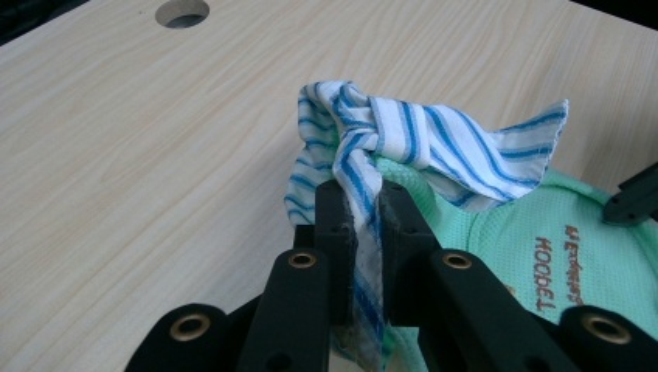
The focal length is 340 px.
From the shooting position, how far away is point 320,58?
0.28 m

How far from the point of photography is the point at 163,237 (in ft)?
0.66

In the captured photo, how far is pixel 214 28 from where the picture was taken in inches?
11.87

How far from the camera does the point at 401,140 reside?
10.3 cm

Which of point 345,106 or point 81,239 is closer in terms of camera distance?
point 345,106

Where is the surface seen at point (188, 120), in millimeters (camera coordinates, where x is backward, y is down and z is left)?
(-247, -48, 102)

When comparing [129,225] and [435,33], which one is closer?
[129,225]

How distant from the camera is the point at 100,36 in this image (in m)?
0.29

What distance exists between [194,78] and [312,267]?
24.7 cm

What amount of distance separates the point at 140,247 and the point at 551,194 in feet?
0.86

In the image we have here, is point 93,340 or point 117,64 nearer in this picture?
point 93,340

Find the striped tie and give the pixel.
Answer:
(419, 143)

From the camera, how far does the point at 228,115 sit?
0.820 ft

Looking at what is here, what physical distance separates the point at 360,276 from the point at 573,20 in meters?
0.38

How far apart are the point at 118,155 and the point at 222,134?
71mm

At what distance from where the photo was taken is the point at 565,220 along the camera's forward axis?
213 mm

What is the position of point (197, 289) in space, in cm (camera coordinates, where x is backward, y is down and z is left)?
(-18.5, 5.8, 7.2)

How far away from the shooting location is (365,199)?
0.310 ft
